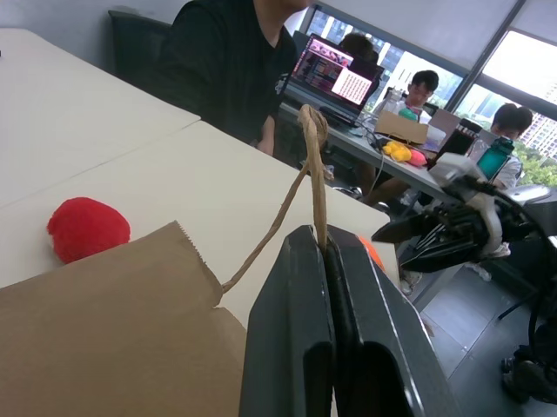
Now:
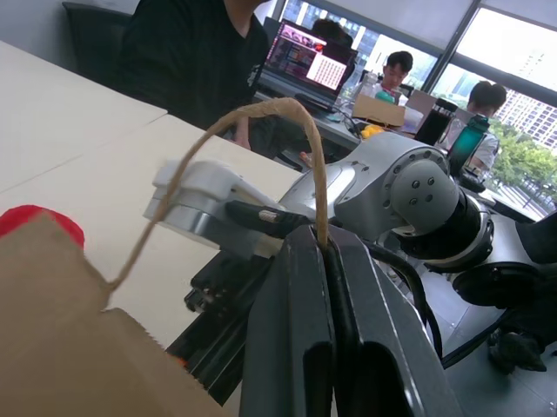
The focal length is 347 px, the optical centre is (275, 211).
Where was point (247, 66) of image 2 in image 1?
[275, 75]
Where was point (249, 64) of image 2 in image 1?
[277, 73]
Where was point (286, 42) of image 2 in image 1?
[314, 55]
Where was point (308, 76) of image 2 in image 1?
[333, 89]
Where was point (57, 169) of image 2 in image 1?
[102, 166]
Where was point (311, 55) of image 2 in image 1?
[337, 69]
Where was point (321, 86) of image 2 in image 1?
[346, 100]
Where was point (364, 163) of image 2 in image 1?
moved
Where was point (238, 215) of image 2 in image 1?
moved
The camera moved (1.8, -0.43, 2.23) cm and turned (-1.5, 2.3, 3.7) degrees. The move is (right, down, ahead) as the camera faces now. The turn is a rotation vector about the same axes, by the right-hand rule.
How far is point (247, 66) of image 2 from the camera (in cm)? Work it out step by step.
Same point in image 1: (275, 75)
Lens distortion: small
Corrected for the turn = (275, 75) rotated by (1.5, -2.3, -3.7) degrees = (252, 65)
Disparity in x = 252 - 247 = 5 px, too small to triangulate
Estimated depth ≈ 99.0 cm
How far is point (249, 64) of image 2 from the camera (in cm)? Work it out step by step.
Same point in image 1: (277, 73)
Lens distortion: small
Corrected for the turn = (277, 73) rotated by (1.5, -2.3, -3.7) degrees = (254, 63)
Disparity in x = 254 - 249 = 5 px, too small to triangulate
Estimated depth ≈ 99.4 cm
